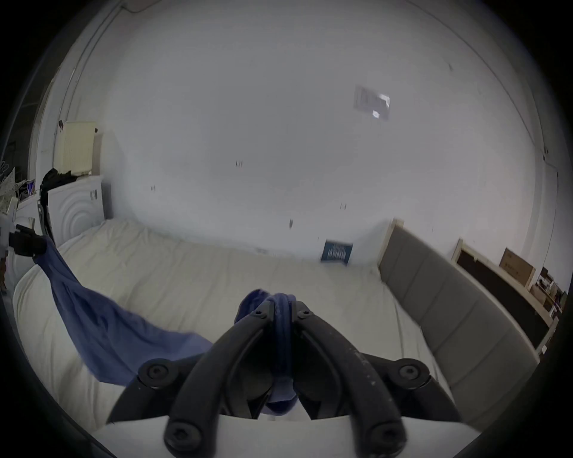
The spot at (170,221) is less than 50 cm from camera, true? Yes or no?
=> no
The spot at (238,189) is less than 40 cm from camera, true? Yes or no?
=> no
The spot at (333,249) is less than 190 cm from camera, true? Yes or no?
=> yes
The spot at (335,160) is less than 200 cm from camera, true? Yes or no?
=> yes
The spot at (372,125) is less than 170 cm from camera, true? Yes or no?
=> yes
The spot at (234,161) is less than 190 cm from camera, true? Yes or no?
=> yes
